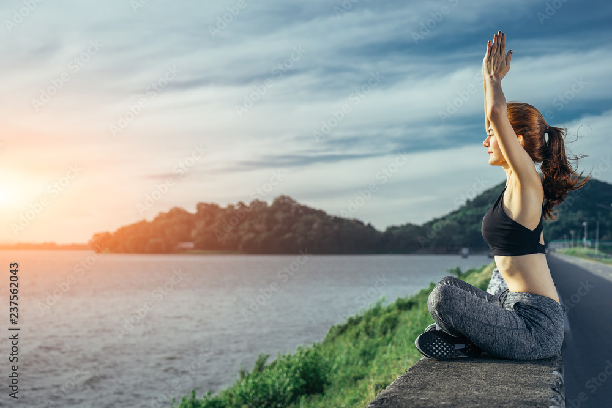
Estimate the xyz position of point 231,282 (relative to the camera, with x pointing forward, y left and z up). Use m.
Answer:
(71.81, 10.59, -11.06)

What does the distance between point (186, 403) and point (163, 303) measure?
4071 cm

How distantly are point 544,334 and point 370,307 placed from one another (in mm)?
17681

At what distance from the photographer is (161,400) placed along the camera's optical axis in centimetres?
1608

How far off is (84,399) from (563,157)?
60.2 feet

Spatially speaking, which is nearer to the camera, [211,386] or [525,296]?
[525,296]

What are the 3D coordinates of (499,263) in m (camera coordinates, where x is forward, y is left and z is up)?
(3.44, -1.31, -0.40)

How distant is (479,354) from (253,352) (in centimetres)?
2027

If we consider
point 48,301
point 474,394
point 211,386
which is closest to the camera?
point 474,394

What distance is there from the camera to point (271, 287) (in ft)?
195

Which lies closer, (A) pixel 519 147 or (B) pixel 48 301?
(A) pixel 519 147

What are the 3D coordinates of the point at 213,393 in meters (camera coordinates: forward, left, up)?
(16.05, 2.93, -5.97)

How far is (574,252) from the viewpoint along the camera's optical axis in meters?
70.2

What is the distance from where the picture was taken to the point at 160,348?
2677cm

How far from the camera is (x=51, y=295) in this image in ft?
205

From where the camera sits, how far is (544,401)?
2.54 meters

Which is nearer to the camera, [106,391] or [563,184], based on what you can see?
[563,184]

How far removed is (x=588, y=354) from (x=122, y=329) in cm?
3299

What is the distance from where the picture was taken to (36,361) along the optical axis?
81.7ft

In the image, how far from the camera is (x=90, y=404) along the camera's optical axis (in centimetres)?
1686

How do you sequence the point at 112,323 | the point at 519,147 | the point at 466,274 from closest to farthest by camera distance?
the point at 519,147 < the point at 466,274 < the point at 112,323

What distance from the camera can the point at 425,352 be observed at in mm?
3504

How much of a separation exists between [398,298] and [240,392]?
10448mm
